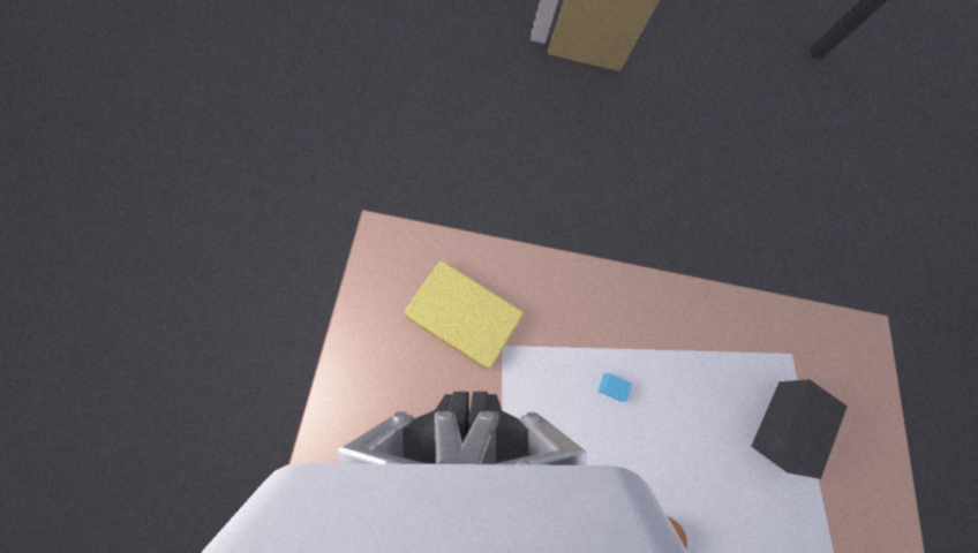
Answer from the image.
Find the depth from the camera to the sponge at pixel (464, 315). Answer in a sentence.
It's 17.7 inches away.
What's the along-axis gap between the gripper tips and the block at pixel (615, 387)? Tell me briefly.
11.2 inches forward.
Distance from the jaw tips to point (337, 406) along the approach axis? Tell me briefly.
Looks like 9.9 inches.
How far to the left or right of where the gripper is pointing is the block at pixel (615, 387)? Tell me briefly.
Close to 5.6 inches to the right.
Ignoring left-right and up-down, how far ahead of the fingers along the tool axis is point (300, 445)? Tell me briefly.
Close to 9.1 inches.
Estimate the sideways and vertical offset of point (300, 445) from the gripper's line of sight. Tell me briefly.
Roughly 7.3 inches to the left and 5.7 inches down.
